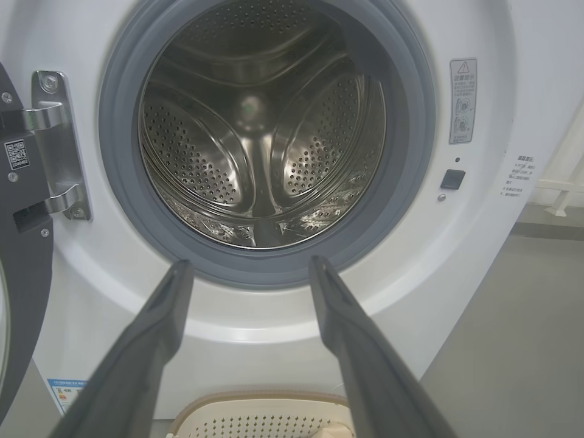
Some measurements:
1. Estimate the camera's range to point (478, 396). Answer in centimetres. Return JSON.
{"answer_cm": 65.7}
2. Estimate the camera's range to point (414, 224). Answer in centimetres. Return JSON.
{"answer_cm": 38.0}
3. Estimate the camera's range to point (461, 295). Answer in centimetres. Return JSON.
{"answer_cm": 42.7}
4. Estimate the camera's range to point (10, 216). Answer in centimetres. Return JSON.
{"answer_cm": 20.4}
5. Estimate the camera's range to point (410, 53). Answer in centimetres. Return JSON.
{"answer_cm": 28.6}
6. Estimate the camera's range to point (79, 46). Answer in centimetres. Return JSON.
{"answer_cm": 23.2}
